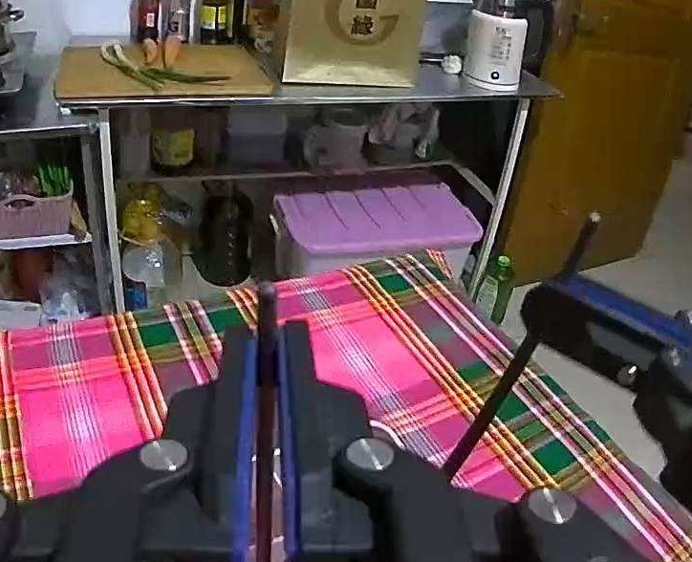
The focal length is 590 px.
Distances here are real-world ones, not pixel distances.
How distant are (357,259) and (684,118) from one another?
1.405 m

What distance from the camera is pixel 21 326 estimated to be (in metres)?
1.324

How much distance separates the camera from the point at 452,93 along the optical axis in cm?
126.8

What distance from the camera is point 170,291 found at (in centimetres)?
158.0

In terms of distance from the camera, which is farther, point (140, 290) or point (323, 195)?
point (323, 195)

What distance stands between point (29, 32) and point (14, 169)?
1.303 feet

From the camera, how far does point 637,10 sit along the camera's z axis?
4.742 feet

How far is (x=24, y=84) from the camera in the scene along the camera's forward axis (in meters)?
1.072

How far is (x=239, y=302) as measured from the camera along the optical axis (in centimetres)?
64.4

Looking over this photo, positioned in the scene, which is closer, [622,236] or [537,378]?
[537,378]

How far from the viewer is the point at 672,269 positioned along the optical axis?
7.076 ft

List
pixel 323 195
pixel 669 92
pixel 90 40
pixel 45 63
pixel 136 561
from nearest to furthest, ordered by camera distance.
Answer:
pixel 136 561, pixel 45 63, pixel 90 40, pixel 323 195, pixel 669 92

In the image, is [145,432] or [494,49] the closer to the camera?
[145,432]

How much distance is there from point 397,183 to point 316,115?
310 mm

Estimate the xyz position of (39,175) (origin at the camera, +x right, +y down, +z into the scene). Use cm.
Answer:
(-61.9, -20.2, 106.4)

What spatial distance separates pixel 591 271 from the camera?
2.058 m

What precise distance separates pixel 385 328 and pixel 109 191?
75.8 centimetres

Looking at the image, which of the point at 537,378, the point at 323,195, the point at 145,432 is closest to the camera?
the point at 145,432

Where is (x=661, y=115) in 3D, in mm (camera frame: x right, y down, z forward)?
(1119, -520, 1777)

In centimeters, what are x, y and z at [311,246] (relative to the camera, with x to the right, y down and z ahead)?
(-8.3, -8.3, 139.9)

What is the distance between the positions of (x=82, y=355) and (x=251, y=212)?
3.800ft

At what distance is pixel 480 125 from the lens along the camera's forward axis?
1.666 m

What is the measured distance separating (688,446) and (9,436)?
50.4 centimetres
